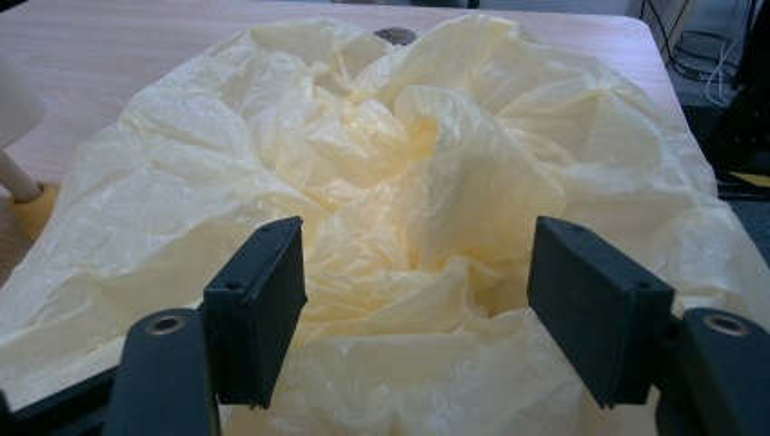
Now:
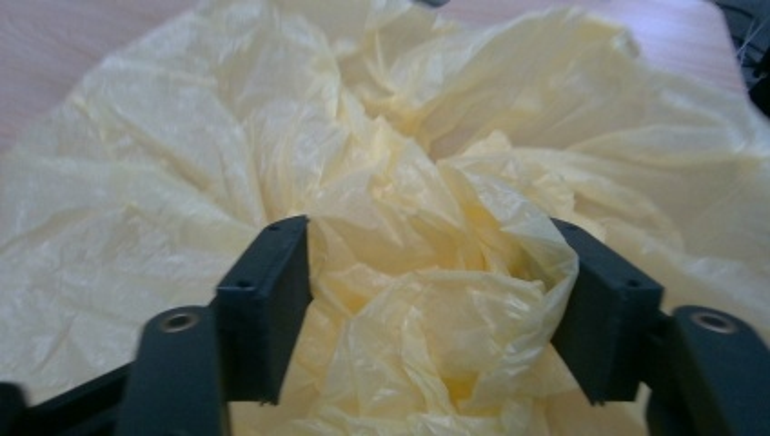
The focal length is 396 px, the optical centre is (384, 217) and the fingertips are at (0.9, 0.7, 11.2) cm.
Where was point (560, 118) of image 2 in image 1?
[486, 98]
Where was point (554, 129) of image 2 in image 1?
[484, 105]
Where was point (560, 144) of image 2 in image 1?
[491, 113]
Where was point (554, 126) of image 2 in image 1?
[484, 103]
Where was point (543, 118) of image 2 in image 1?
[475, 100]
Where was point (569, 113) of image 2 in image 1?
[495, 93]
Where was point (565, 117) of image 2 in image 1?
[493, 96]
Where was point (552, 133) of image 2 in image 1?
[486, 111]
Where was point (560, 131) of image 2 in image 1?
[488, 106]
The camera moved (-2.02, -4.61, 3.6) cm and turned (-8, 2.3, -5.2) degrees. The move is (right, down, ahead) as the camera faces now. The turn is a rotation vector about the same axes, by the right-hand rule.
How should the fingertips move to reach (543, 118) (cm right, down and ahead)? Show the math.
In image 1: (475, 100)
Lens distortion: small
With the camera's turn undone = (475, 100) rotated by (8, -2.3, 5.2) degrees = (476, 47)
Shift in y = 47 − 118 = -71 px
Pixels from centre = 47 − 217 = -170 px
Depth = (focal length × move down − pixels from centre × move ahead) / shift = (396 × (-4.61) − (-170) × 3.6) / (-71) = (-1825.56 − (-612)) / (-71) = -1213.56 / (-71) = 17.1 cm
Right of the camera = (x − centre x) × depth / focal length = (543 − 384) × 17.1 / 396 = 6.9 cm
Down from the camera = (y − centre y) × depth / focal length = (118 − 217) × 17.1 / 396 = -4.3 cm
Offset = (right, down, depth) − fingertips = (6.9, -4.3, 17.1) − (0.9, 0.7, 11.2) = (6.0, -5.0, 5.9) cm
Between the fingers? no
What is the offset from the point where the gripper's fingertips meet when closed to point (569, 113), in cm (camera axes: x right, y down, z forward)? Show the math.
In image 1: (495, 93)
Lens distortion: small
With the camera's turn undone = (495, 93) rotated by (8, -2.3, 5.2) degrees = (497, 42)
Shift in x = 497 − 569 = -72 px
Pixels from centre = 497 − 384 = 113 px
Depth = (focal length × move right − pixels from centre × move ahead) / shift = (396 × (-2.02) − 113 × 3.6) / (-72) = (-799.92 − 406.8) / (-72) = -1206.72 / (-72) = 16.8 cm
Right of the camera = (x − centre x) × depth / focal length = (569 − 384) × 16.8 / 396 = 7.8 cm
Down from the camera = (y − centre y) × depth / focal length = (113 − 217) × 16.8 / 396 = -4.4 cm
Offset = (right, down, depth) − fingertips = (7.8, -4.4, 16.8) − (0.9, 0.7, 11.2) = (6.9, -5.1, 5.6) cm
Between the fingers? no
